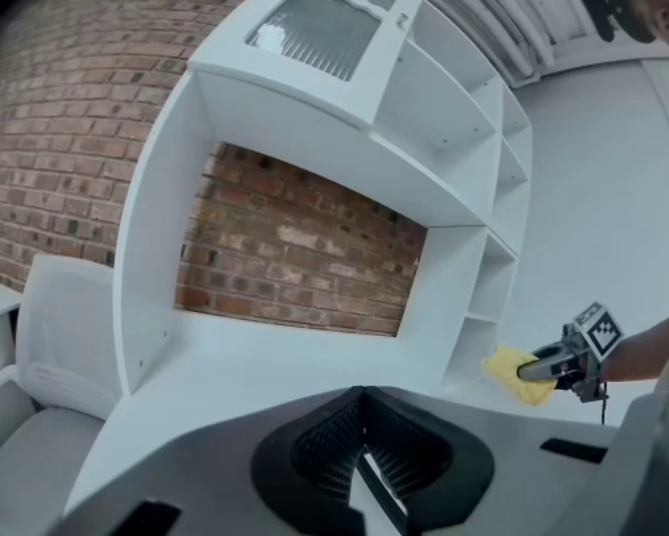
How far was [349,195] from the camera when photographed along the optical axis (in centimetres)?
63.8

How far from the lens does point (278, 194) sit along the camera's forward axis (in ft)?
1.84

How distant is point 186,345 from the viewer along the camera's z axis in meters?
0.43

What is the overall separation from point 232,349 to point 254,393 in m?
0.18

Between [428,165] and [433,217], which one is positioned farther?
[428,165]

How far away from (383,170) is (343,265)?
0.34 metres

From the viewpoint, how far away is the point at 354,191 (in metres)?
0.64

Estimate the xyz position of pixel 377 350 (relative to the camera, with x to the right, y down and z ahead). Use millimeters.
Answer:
(145, 288, 640)

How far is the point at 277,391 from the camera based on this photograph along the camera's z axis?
360mm

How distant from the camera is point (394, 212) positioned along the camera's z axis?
2.321 feet

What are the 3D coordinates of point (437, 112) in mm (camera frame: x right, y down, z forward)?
(300, -493, 491)

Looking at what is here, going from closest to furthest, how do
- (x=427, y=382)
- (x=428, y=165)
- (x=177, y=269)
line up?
(x=177, y=269) < (x=427, y=382) < (x=428, y=165)

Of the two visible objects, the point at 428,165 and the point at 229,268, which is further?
the point at 428,165

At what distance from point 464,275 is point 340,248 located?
388 millimetres

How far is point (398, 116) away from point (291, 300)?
0.70 m

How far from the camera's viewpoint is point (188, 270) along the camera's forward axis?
19.61 inches

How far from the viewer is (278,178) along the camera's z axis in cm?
55.6

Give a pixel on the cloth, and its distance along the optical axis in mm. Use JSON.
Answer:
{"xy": [510, 370], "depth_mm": 239}
